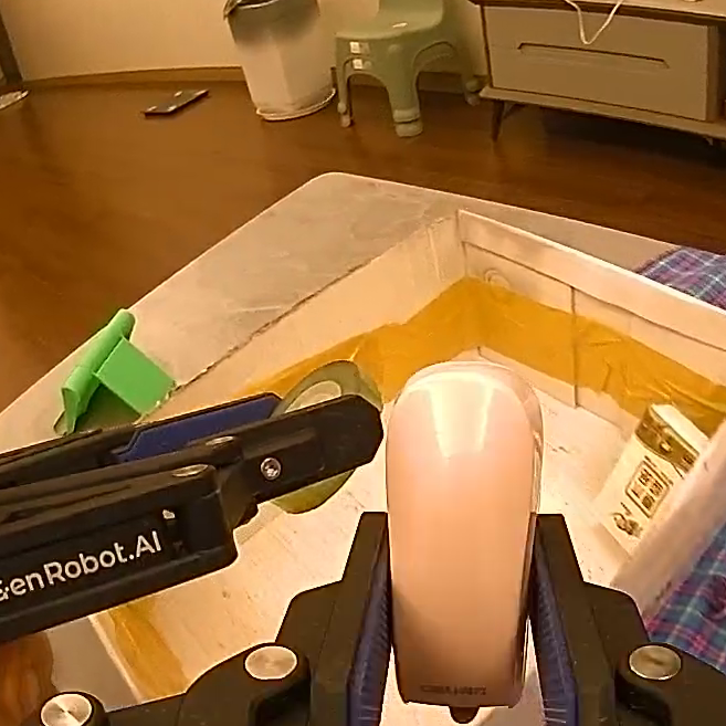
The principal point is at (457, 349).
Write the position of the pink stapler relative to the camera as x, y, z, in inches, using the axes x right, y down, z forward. (0.0, 1.1, 4.0)
